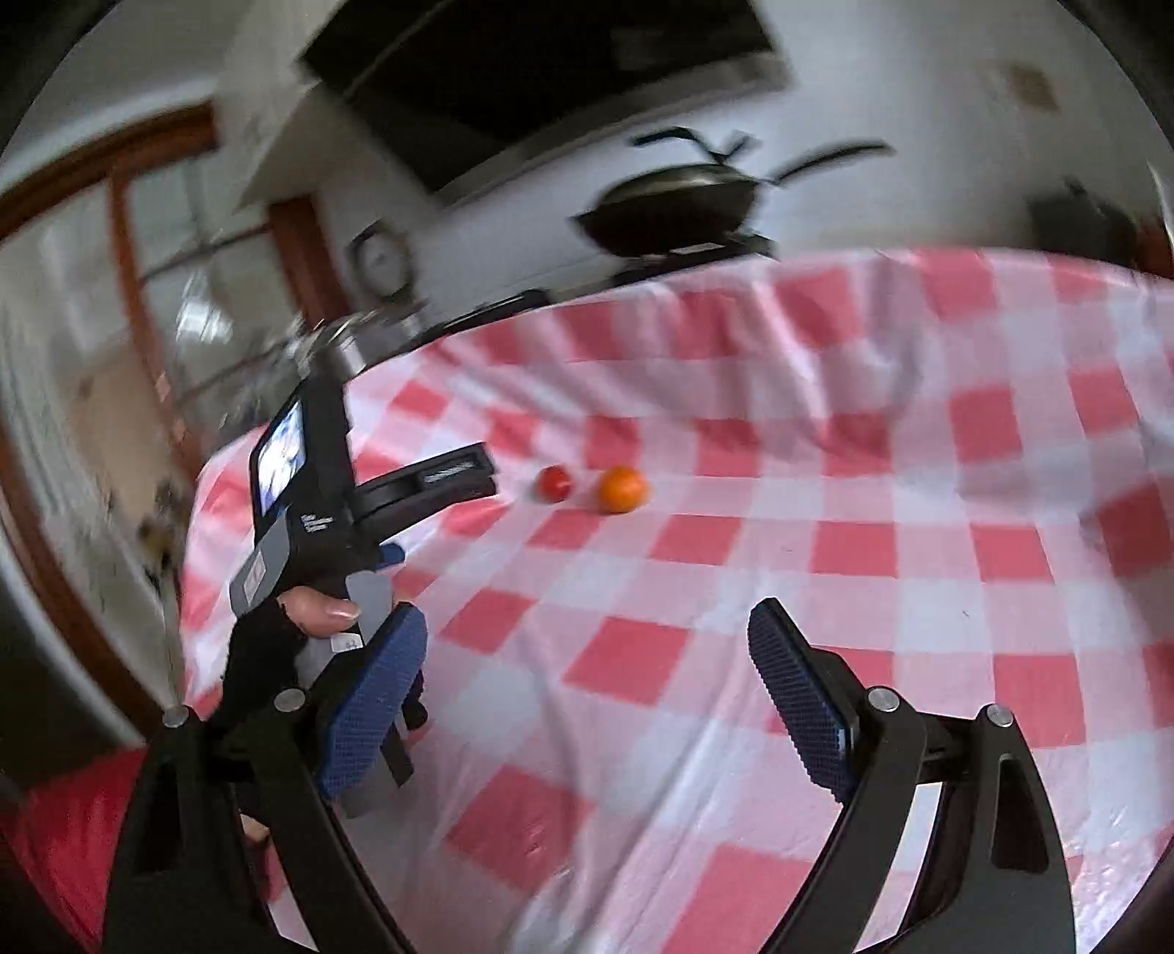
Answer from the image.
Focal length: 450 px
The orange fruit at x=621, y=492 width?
4.3 cm
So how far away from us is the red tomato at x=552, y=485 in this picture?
It's about 41.3 cm away.
